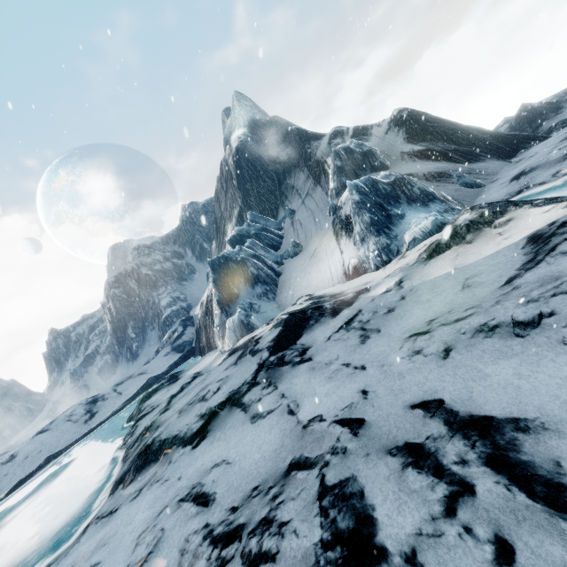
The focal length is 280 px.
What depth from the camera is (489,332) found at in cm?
562

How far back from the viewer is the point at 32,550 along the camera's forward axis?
10.6m

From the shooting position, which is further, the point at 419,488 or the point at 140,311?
the point at 140,311

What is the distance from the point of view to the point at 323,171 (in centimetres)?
3428

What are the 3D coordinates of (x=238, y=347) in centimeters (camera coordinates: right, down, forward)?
(-256, 368, 1623)

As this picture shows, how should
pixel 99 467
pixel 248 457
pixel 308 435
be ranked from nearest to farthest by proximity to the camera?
pixel 308 435
pixel 248 457
pixel 99 467

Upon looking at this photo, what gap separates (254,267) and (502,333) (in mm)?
21685

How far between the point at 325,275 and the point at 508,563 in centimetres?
1906

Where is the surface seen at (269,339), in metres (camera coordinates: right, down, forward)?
(-0.61, 2.50, 12.59)

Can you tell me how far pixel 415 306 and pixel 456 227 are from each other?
4.96 metres

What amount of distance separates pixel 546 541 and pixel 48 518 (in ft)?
61.1

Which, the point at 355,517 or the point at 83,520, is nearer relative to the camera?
the point at 355,517

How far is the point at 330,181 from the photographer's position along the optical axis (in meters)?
28.5

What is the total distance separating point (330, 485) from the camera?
406cm

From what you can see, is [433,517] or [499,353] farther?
[499,353]

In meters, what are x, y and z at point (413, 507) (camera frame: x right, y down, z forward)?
(1.47, 2.54, 3.21)

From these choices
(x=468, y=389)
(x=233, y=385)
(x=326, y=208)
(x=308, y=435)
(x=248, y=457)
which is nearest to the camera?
(x=468, y=389)

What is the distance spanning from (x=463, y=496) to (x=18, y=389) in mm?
104539

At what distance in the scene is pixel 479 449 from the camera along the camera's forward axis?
354 centimetres

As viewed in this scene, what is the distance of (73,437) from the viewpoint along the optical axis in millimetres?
29312

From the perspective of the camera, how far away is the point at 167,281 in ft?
215

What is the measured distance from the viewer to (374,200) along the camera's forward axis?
19891 millimetres

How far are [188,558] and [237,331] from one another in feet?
56.2
